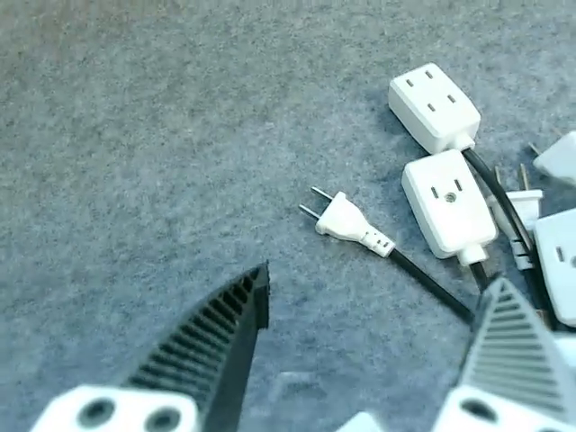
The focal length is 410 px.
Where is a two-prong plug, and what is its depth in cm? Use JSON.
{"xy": [343, 220], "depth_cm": 21.6}
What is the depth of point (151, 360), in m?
0.087
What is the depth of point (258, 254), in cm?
22.8
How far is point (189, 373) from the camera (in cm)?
8.6
